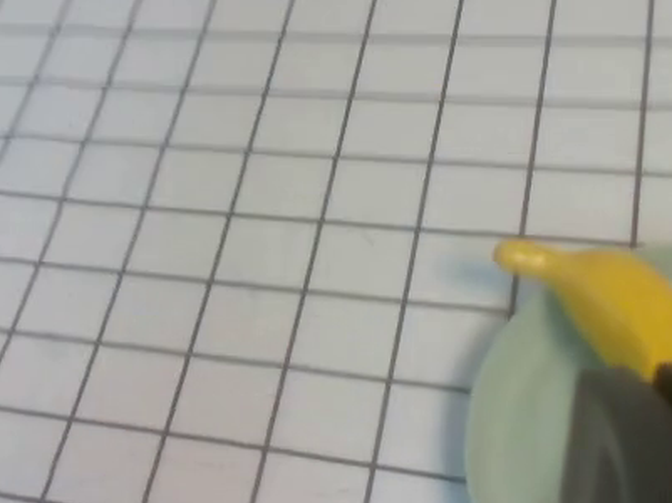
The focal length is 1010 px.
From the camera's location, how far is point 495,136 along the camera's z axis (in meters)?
0.526

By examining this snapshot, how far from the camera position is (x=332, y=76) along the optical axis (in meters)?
0.568

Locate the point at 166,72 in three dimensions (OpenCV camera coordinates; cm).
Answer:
(-10.0, -10.6, 59.5)

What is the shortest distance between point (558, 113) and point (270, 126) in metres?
0.152

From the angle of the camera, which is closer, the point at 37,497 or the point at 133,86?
the point at 37,497

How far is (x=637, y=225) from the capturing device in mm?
483

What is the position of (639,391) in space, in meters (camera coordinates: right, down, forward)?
(0.031, 0.014, 0.107)

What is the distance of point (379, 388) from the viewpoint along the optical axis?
0.462 meters

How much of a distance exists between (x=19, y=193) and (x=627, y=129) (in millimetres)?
328

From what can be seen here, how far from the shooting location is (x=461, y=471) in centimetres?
43.6

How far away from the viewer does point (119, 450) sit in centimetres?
46.9

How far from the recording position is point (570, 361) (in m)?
0.449

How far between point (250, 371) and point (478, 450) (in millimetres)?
117

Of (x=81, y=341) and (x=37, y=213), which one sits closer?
(x=81, y=341)

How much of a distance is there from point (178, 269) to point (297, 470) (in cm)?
13.0

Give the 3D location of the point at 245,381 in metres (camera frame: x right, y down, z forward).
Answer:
(-0.043, 0.061, 0.477)

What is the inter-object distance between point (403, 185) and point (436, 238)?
3.7 centimetres

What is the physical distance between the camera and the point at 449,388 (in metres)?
0.457

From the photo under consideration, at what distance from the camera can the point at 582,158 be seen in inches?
20.06

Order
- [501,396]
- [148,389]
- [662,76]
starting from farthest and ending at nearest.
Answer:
[662,76] > [148,389] > [501,396]

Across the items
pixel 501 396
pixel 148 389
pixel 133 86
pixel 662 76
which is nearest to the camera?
pixel 501 396

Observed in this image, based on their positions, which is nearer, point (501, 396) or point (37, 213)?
point (501, 396)

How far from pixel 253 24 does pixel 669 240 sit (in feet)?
0.882
